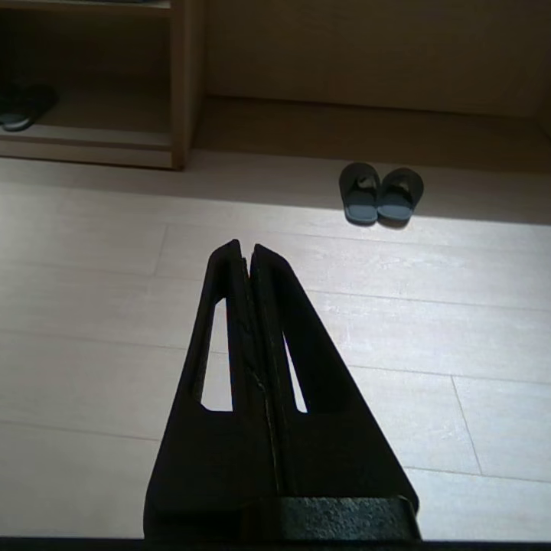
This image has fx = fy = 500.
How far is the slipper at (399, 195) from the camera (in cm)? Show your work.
Actual size ≈ 10.7 cm
Edge pixels: (380, 186), (417, 204)
Size in pixels = √((417 − 380)² + (204 − 186)²) = 41 px
Depth = focal length × actual size / size in pixels = 500 × 10.7 / 41 = 130.5 cm
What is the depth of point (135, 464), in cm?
77.0
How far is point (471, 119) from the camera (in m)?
1.701
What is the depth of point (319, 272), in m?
1.116
